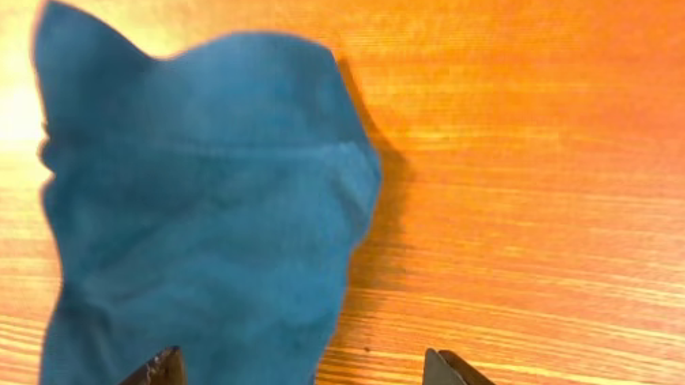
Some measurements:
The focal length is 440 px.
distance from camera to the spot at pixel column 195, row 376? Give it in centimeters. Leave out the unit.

26.2

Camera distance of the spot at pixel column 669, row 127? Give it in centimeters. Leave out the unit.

24.2

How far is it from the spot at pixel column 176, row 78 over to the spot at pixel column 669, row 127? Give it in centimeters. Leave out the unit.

28.7

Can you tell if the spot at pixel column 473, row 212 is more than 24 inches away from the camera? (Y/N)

N.

